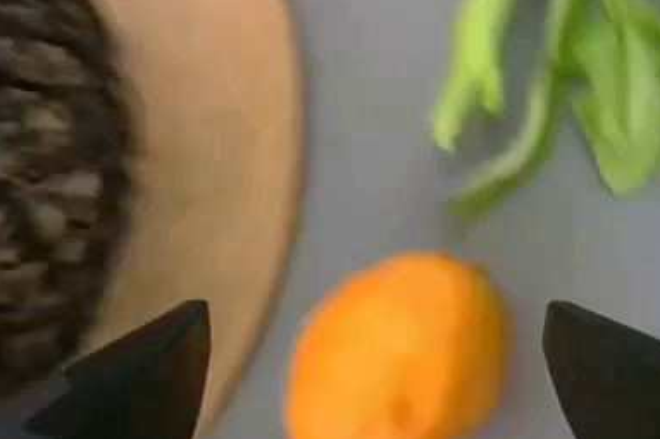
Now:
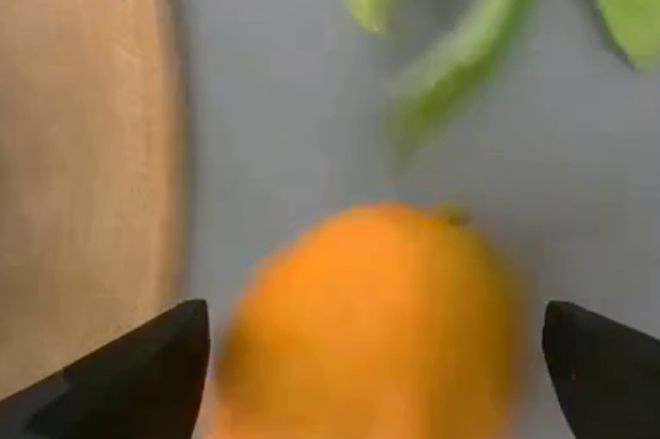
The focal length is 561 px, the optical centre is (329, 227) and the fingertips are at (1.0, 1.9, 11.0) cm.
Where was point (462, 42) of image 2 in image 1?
[501, 164]
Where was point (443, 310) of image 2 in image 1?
[471, 328]
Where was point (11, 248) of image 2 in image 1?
[149, 258]
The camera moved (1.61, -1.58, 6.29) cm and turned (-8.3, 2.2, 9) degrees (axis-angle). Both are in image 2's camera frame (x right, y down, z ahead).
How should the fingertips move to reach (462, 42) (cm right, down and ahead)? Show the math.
In image 1: (501, 164)
Lens distortion: small, but the shift is too small to rely on once the turn is undone
Depth ≈ 12.4 cm
Right of the camera = (x - centre x) · depth / focal length = (462 - 329) · 12.4 / 561 = 2.9 cm
Down from the camera = (y - centre y) · depth / focal length = (42 - 227) · 12.4 / 561 = -4.1 cm
Offset = (right, down, depth) - fingertips = (2.9, -4.1, 12.4) - (1.0, 1.9, 11.0) = (1.9, -6.0, 1.4) cm
Would closing now pinch that exact spot? no
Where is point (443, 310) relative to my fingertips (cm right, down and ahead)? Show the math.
In image 1: (471, 328)
Lens distortion: small
Without the rotation = (471, 328) rotated by (8.3, -2.2, -9) degrees = (454, 224)
Disparity in y = 224 - 310 = -86 px
Pixels from centre = 224 - 227 = -3 px
Depth = (focal length · move down - pixels from centre · move ahead) / disparity = (561 · (-1.58) - (-3) · 6.29) / (-86) = (-886.38 - (-18.87)) / (-86) = -867.51 / (-86) = 10.1 cm
Right of the camera = (x - centre x) · depth / focal length = (443 - 329) · 10.1 / 561 = 2.1 cm
Down from the camera = (y - centre y) · depth / focal length = (310 - 227) · 10.1 / 561 = 1.5 cm
Offset = (right, down, depth) - fingertips = (2.1, 1.5, 10.1) - (1.0, 1.9, 11.0) = (1.1, -0.4, -0.9) cm
Would closing now pinch that exact spot? yes
